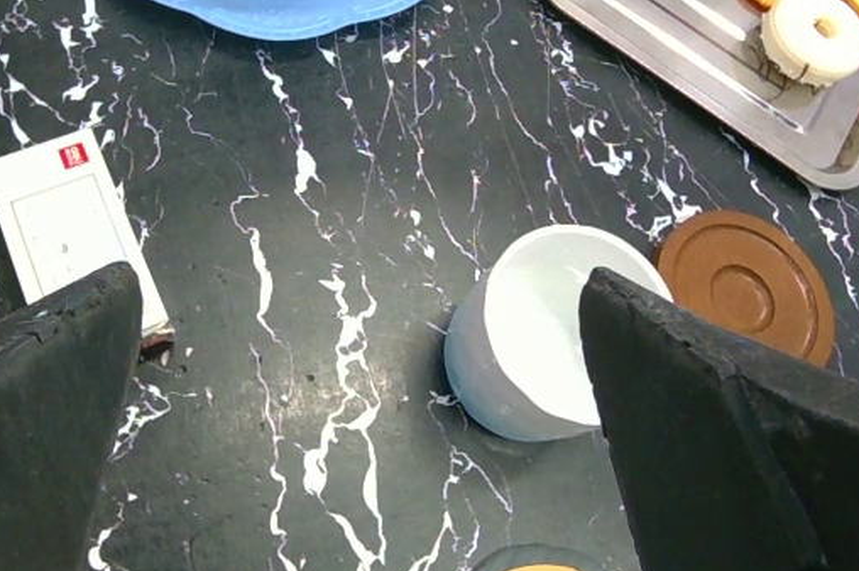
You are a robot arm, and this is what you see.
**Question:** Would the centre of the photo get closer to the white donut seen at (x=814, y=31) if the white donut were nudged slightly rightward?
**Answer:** no

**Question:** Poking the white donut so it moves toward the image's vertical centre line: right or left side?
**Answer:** right

